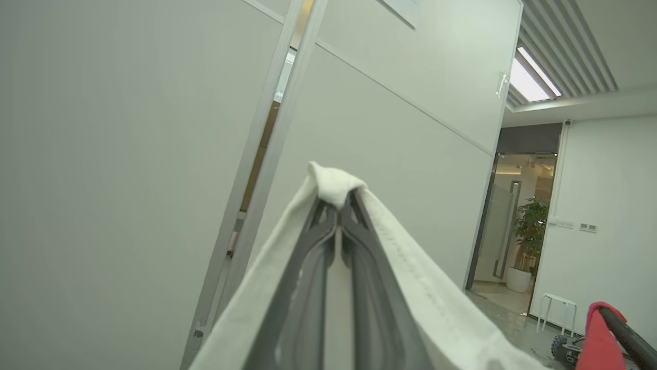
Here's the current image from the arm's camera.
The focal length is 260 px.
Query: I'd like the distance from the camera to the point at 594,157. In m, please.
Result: 3.15
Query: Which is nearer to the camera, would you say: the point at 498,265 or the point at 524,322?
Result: point at 524,322
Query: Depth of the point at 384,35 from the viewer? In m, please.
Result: 0.79
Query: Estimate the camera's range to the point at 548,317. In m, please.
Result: 3.09
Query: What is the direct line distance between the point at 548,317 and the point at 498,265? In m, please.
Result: 0.88
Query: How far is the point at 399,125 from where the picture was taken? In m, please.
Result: 0.85
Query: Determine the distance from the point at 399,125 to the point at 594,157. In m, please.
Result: 3.93
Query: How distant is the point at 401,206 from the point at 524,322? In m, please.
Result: 3.32
